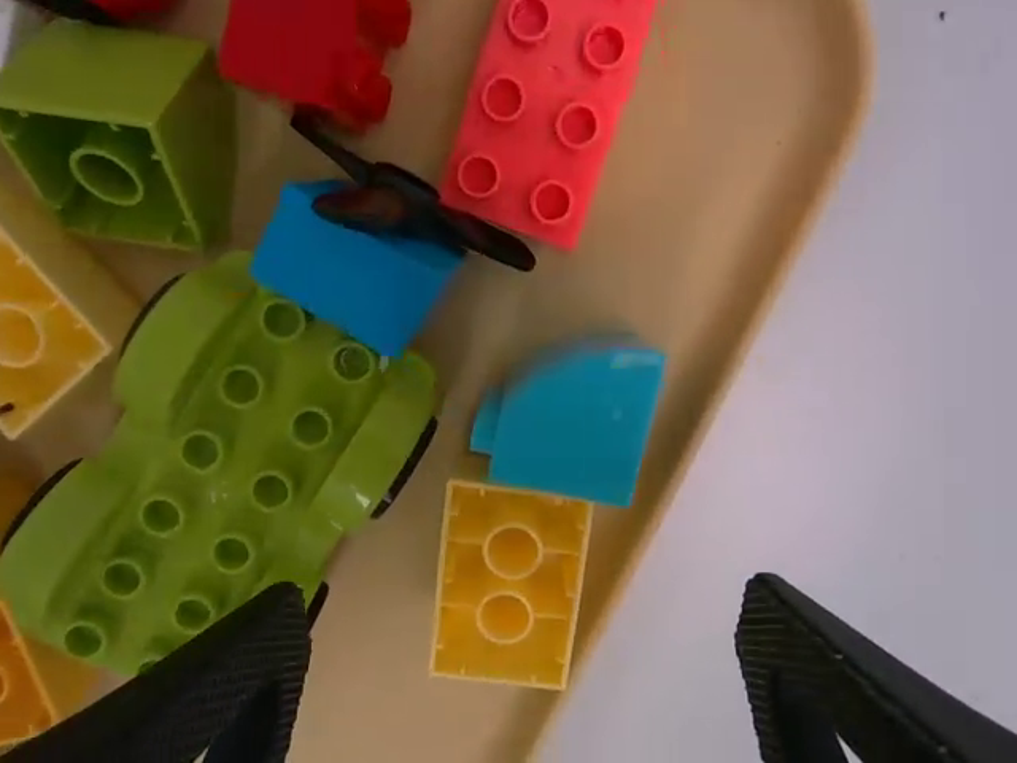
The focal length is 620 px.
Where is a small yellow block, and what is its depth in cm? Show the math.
Location: (510, 585)
Opposite edges: (437, 575), (580, 596)
Apparent size = √((580 − 437)² + (596 − 575)²) = 145 px
True size ≈ 3.3 cm
Distance from the camera = focal length × true size ÷ apparent size = 620 × 3.3 ÷ 145 = 14.1 cm
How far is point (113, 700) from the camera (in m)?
0.061
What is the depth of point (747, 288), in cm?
14.7
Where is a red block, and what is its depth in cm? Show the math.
Location: (550, 112)
Opposite edges: (473, 77), (615, 128)
Apparent size = √((615 − 473)² + (128 − 77)²) = 151 px
True size ≈ 3.2 cm
Distance from the camera = focal length × true size ÷ apparent size = 620 × 3.2 ÷ 151 = 13.1 cm
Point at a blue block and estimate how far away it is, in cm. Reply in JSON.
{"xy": [355, 271], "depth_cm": 11.5}
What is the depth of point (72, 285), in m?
0.126
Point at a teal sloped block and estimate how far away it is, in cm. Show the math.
Location: (576, 423)
Opposite edges: (485, 399), (649, 431)
Apparent size = √((649 − 485)² + (431 − 399)²) = 167 px
True size ≈ 3.6 cm
Distance from the camera = focal length × true size ÷ apparent size = 620 × 3.6 ÷ 167 = 13.4 cm
